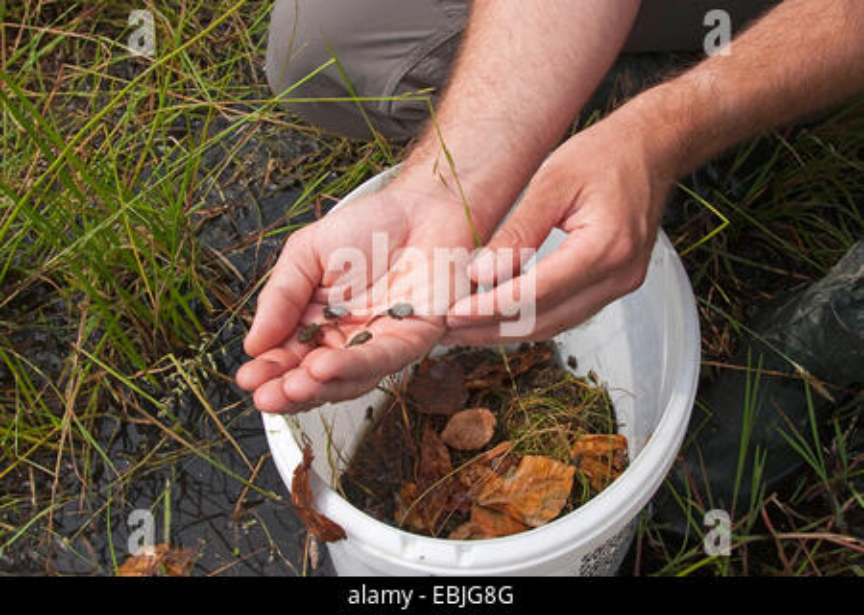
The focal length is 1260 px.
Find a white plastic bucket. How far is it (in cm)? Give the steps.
Location: (567, 542)
Opposite edges: (329, 546), (697, 362)
Apparent size = sqrt((697 - 329)**2 + (546 - 362)**2) = 411 px
True size ~ 27.0 cm
Distance from the camera = focal length * true size / apparent size = 1260 * 27.0 / 411 = 82.8 cm
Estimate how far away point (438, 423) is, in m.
0.969
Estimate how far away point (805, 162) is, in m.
1.038
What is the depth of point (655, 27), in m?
1.015
